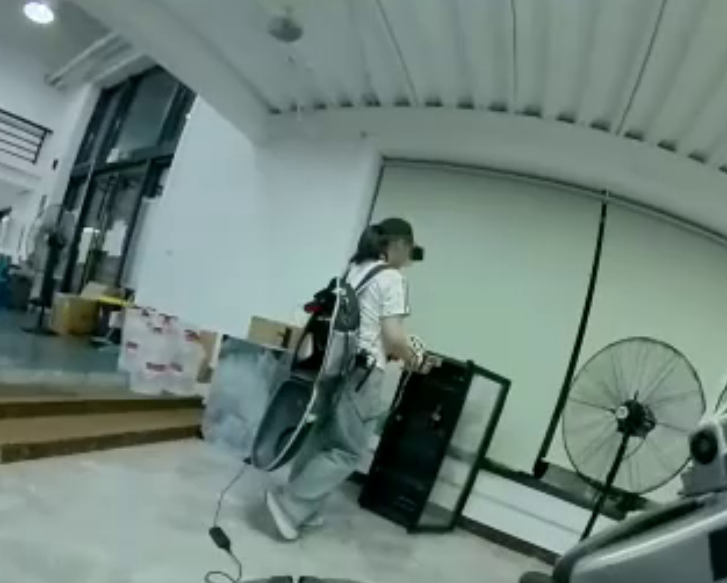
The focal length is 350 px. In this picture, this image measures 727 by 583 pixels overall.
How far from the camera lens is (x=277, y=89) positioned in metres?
2.948

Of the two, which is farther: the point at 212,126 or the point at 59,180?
the point at 59,180

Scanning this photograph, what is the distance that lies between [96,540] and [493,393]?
216.4 cm

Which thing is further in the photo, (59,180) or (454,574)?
(59,180)

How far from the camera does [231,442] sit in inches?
82.32

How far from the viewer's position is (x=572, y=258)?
8.114ft

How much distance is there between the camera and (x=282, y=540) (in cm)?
126.5

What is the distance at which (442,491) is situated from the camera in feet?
6.456

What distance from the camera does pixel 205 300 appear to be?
124.04 inches

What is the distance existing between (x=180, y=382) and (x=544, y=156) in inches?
126.24

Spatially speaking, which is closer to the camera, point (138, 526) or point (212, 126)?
point (138, 526)

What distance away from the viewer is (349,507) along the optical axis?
1857 millimetres

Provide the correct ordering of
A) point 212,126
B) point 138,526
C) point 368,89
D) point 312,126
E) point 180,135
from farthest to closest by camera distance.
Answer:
point 180,135 > point 212,126 > point 312,126 > point 368,89 > point 138,526

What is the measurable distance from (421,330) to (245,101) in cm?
247.9

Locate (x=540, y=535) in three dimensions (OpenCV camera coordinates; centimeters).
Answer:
(125.7, 149.8, 189.0)

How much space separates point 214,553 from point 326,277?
215.8cm

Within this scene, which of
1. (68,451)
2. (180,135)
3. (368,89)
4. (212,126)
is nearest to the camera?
(68,451)

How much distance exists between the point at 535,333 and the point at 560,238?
0.718 meters

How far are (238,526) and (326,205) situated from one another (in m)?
2.478

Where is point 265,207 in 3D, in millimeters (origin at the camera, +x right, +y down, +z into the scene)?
(-849, -780, 3181)

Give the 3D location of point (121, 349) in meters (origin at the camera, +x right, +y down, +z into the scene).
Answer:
(-1.947, 0.375, 2.422)

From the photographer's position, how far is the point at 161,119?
4607 millimetres

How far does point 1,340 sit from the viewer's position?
1.999 meters
